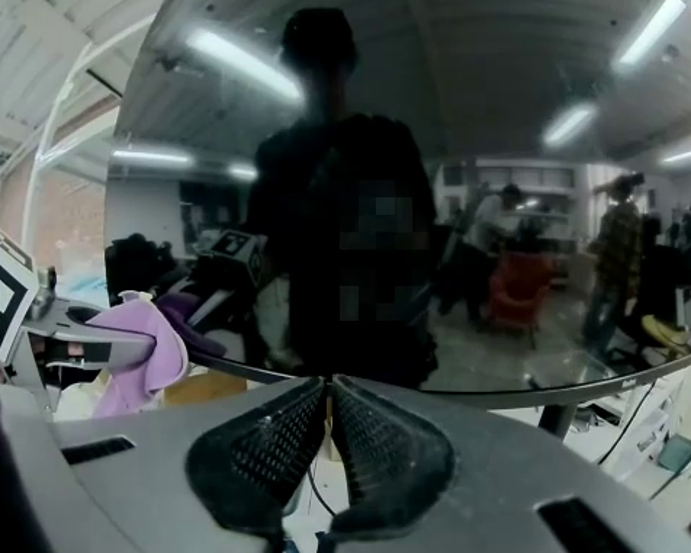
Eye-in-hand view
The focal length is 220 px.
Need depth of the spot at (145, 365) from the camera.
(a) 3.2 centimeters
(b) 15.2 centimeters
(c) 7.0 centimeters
b
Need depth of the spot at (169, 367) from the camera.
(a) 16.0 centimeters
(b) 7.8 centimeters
a
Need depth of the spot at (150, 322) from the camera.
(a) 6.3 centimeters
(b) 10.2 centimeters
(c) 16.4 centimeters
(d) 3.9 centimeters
c
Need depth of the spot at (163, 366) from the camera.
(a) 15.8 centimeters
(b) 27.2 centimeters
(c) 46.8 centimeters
a
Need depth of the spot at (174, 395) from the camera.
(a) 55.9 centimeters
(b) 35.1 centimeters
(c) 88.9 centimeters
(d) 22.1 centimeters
b
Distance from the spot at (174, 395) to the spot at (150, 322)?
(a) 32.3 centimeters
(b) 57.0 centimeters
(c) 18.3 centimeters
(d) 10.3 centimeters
a
